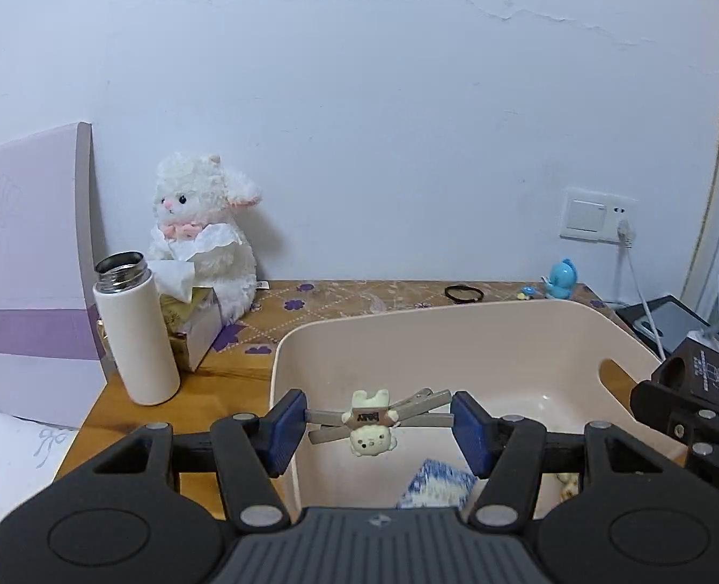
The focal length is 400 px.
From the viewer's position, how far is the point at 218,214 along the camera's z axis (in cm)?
49.2

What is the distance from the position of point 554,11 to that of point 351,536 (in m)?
0.687

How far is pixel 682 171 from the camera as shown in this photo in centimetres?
57.4

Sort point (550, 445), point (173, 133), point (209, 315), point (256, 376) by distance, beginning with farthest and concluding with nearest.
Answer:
point (173, 133)
point (209, 315)
point (256, 376)
point (550, 445)

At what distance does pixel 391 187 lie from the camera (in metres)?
0.586

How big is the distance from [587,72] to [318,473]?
67.4 cm

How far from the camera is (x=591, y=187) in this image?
0.592 metres

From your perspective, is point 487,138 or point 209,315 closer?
point 209,315

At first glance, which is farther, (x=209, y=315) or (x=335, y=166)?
(x=335, y=166)

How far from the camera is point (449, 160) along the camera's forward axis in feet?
1.866

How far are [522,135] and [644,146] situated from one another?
10.24 inches

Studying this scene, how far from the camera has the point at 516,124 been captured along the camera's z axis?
1.779 feet

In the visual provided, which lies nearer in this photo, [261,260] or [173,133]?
[173,133]

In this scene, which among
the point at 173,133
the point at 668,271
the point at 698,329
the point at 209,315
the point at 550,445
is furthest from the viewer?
the point at 668,271

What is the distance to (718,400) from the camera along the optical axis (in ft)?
0.356

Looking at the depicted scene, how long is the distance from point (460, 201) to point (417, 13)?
299 mm

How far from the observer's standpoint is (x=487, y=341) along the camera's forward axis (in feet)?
1.175

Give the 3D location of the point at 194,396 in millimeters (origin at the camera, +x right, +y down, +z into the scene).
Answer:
(-179, 111, 395)

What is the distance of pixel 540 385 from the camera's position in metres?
0.385

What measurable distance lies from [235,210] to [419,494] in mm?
410

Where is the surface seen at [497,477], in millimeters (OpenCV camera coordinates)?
(27, 37, 71)

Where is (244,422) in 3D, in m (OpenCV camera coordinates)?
(-0.032, 0.036, 0.103)

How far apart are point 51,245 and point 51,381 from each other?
0.260 meters
